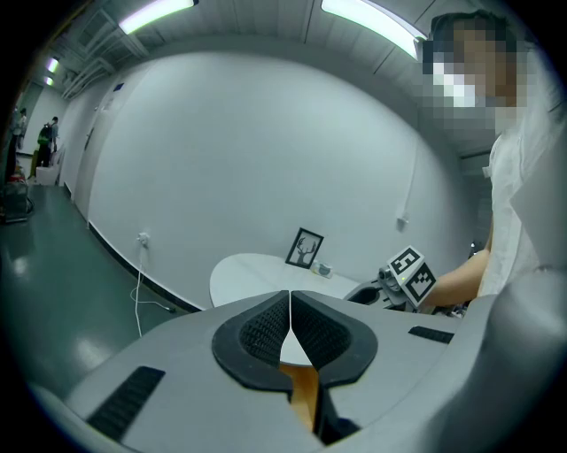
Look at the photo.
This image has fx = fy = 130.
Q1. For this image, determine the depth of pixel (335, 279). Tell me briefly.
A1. The camera is 74.3 cm from pixel (335, 279).

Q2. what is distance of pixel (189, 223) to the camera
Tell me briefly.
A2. It's 74.0 cm away.

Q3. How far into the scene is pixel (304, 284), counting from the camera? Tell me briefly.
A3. Looks like 54.3 cm.

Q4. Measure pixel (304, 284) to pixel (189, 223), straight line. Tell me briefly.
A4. Around 76.8 cm.

